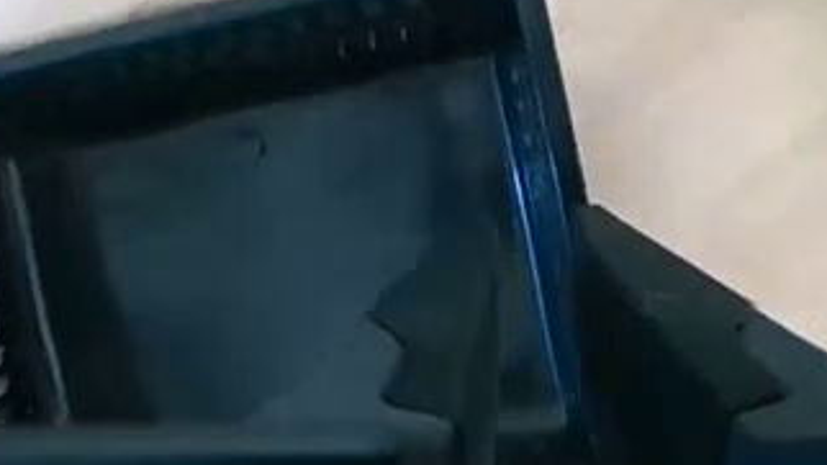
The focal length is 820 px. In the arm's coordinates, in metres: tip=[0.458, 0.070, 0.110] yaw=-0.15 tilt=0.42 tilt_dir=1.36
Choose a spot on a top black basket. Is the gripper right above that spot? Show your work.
Top black basket: at (147, 219)
Going straight down, the gripper lands at: (486, 212)
Offset right in the picture ≈ -0.090 m
Offset up in the picture ≈ -0.001 m
Picture right, in the arm's axes = (cos(yaw), sin(yaw)) = (cos(-0.15), sin(-0.15)) = (0.989, -0.149)
Picture up, in the arm's axes = (-sin(yaw), cos(yaw)) = (0.149, 0.989)
Move = offset right × picture right + offset up × picture up = -0.090 × (0.989, -0.149) + (-0.001) × (0.149, 0.989) = (-0.089, 0.012) m
New position = tip + move = (0.458, 0.070) + (-0.089, 0.012) = (0.369, 0.082) m
Length of the move = √((-0.089)² + 0.012²) = 0.090 m
Lined up (within 0.02 m)? 0.090 ≥ 0.02, so no
